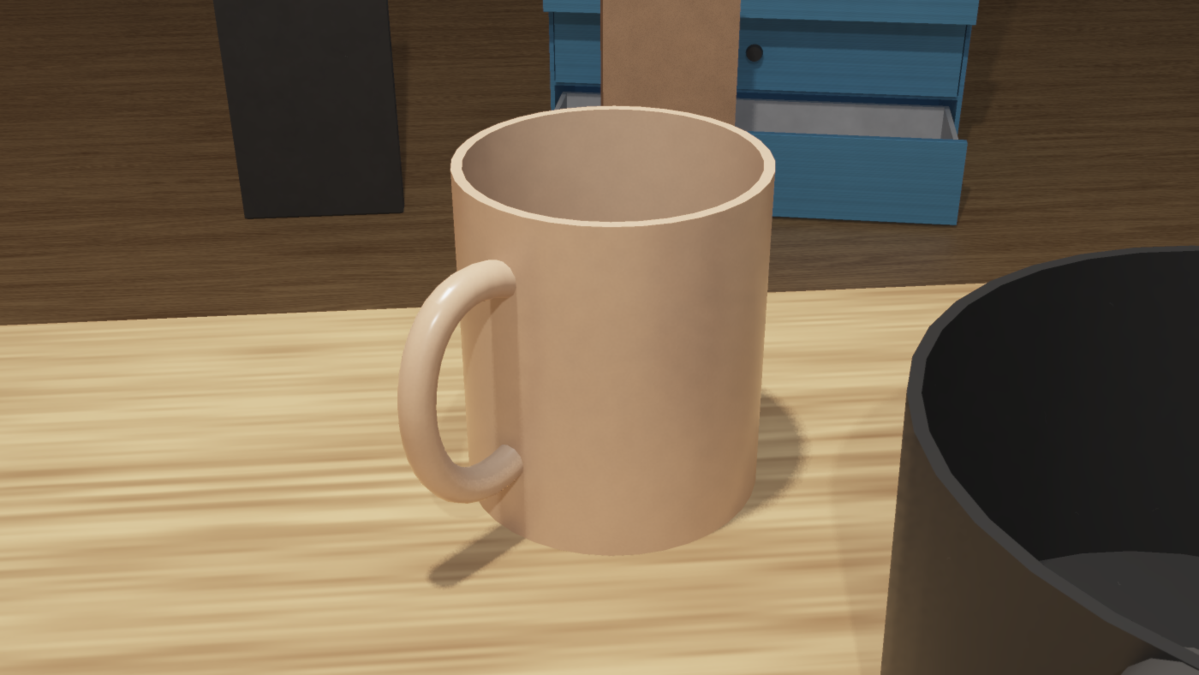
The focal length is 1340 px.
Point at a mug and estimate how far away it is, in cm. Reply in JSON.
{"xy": [600, 327], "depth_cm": 34.2}
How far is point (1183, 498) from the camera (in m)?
0.36
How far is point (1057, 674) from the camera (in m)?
0.22
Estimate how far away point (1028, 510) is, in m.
0.36
